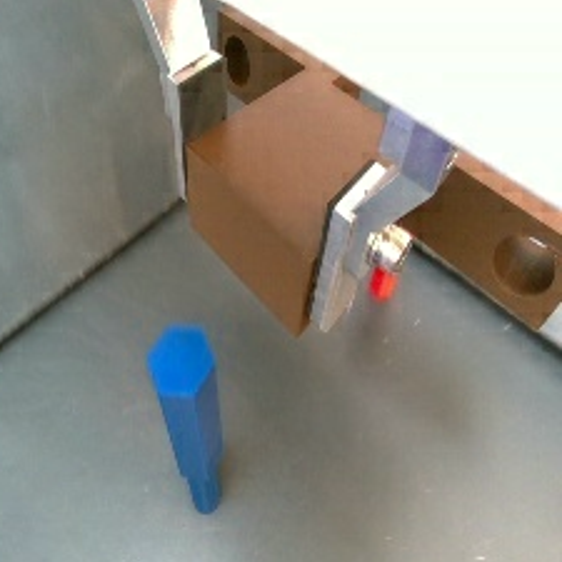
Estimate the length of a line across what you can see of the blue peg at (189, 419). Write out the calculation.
Actual size ≈ 1.8 cm
Opposite edges: (168, 426), (218, 411)
Apparent size = √((218 - 168)² + (426 - 411)²) = 52 px
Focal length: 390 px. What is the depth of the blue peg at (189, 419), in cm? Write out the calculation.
Distance from the camera = focal length · actual size / apparent size = 390 · 1.8 / 52 = 13.5 cm
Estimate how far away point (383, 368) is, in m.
0.24
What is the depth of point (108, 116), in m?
0.28
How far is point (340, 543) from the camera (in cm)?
19.5
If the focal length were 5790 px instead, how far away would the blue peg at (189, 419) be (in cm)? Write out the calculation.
Distance from the camera = focal length · actual size / apparent size = 5790 · 1.8 / 52 = 200.4 cm
